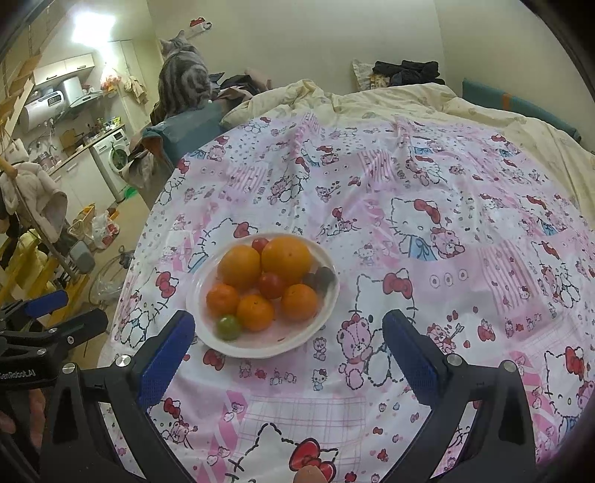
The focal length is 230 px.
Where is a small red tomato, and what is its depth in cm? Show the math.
Pixel: (271, 285)
Edges: (258, 282), (284, 290)
Size in the image = √((284 − 258)² + (290 − 282)²) = 27 px
True size ≈ 3.2 cm
Depth = focal length × true size / size in the image = 230 × 3.2 / 27 = 27.3 cm
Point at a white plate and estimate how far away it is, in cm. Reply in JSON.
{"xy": [283, 336], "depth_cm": 24.3}
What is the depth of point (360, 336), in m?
0.225
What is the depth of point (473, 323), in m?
0.195
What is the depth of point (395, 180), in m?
0.408
